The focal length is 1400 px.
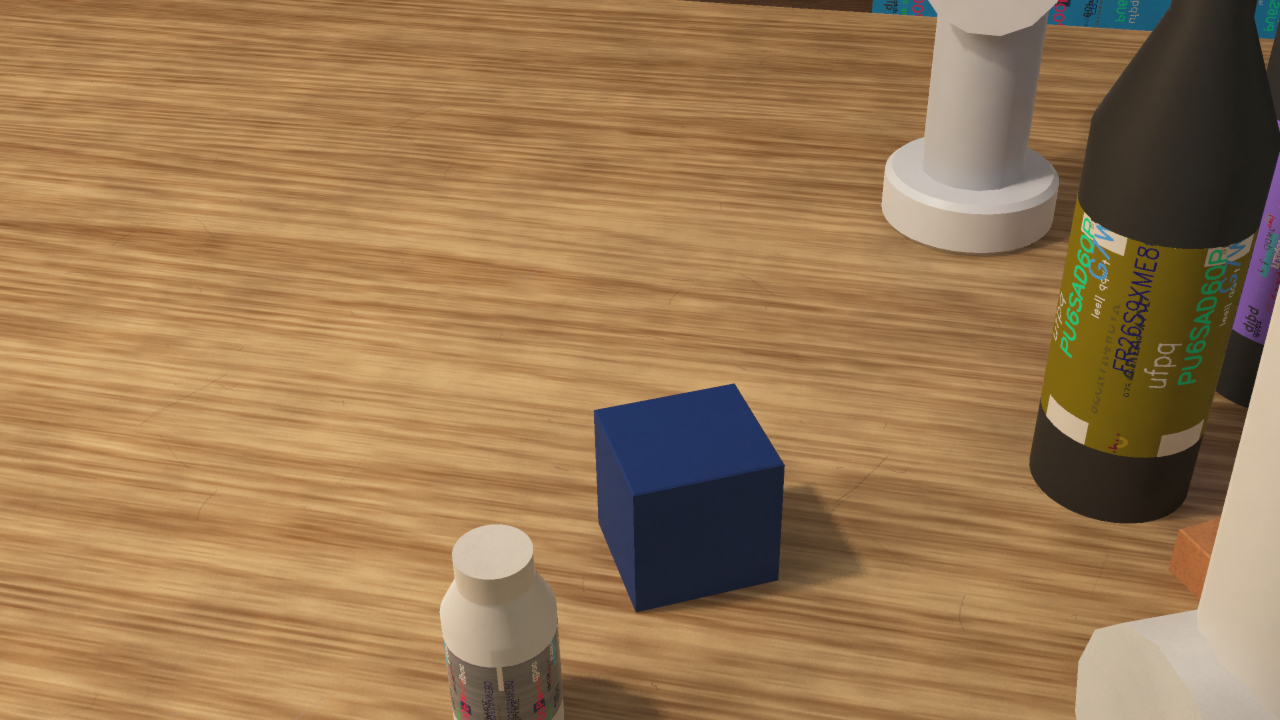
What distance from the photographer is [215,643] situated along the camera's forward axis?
23.99 inches

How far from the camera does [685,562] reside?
612mm

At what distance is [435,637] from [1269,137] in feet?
1.328

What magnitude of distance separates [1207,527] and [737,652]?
21.8 centimetres

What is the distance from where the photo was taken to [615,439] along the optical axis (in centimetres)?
61.2

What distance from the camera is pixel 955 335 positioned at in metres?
0.798

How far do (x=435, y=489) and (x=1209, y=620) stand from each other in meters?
0.409

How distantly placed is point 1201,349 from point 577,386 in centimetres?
31.8

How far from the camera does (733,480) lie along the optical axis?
0.593 m

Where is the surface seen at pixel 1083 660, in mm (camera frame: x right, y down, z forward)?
(131, 89, 414)

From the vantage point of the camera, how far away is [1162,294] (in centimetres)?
59.3

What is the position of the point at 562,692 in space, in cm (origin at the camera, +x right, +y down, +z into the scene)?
(-3.1, 13.3, 56.2)

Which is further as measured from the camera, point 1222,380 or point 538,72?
point 538,72

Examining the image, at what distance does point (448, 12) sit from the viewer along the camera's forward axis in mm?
1225

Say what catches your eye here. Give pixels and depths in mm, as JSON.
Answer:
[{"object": "box", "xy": [688, 496], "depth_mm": 591}]

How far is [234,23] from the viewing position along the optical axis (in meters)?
1.211

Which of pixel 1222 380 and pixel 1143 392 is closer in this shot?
pixel 1143 392

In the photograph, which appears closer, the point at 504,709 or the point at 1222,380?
the point at 504,709
